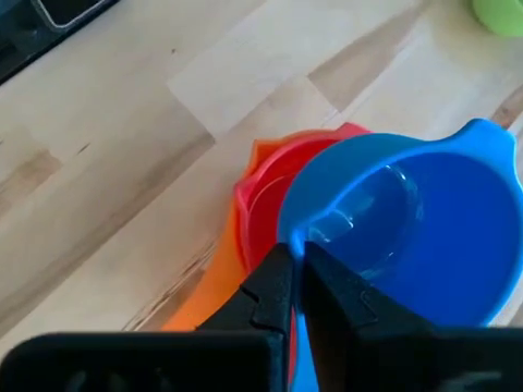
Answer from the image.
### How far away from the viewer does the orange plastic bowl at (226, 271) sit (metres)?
Roughly 0.145 meters.

